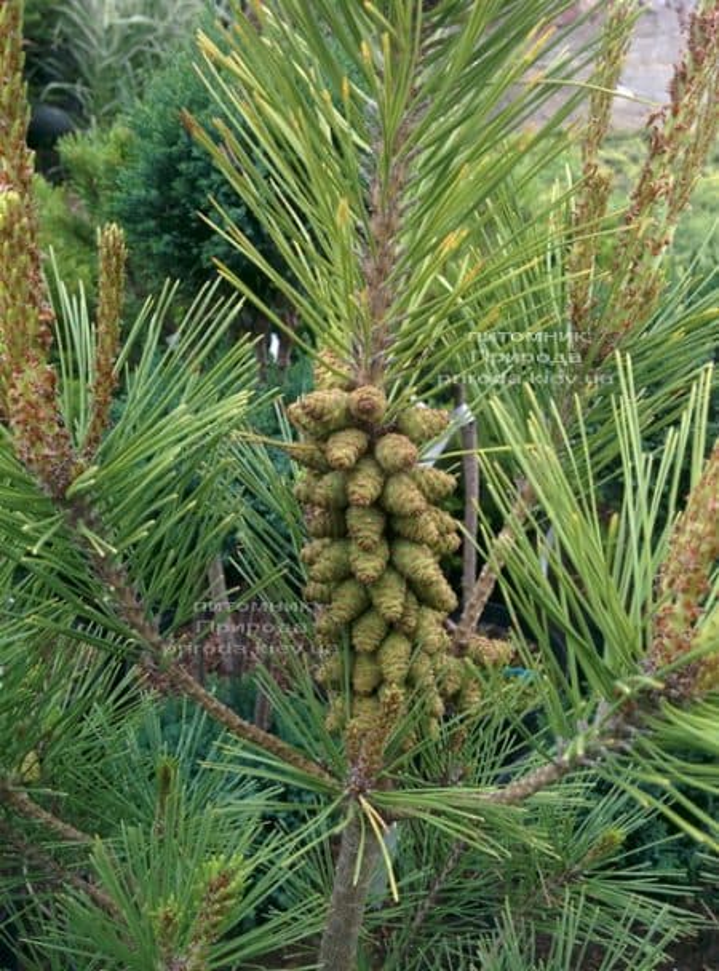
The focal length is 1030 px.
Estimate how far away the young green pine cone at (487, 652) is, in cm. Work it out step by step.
Edge pixels: (466, 646), (513, 658)
Physical span ≈ 4.0 cm
Span in the image = √((513 - 466)² + (658 - 646)²) = 49 px
Distance from the camera = focal length · physical span / span in the image = 1030 · 4.0 / 49 = 84.1 cm
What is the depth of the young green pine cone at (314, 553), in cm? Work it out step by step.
Edge pixels: (304, 564), (330, 539)
Physical span ≈ 2.5 cm
Span in the image = √((330 - 304)² + (564 - 539)²) = 36 px
Distance from the camera = focal length · physical span / span in the image = 1030 · 2.5 / 36 = 71.5 cm
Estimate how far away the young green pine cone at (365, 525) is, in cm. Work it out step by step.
Edge pixels: (366, 507), (366, 550)
Physical span ≈ 2.8 cm
Span in the image = 550 - 507 = 43 px
Distance from the camera = focal length · physical span / span in the image = 1030 · 2.8 / 43 = 67.1 cm
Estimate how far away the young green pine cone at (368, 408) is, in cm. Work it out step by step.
Edge pixels: (369, 385), (369, 424)
Physical span ≈ 2.5 cm
Span in the image = 424 - 385 = 39 px
Distance from the camera = focal length · physical span / span in the image = 1030 · 2.5 / 39 = 66.0 cm
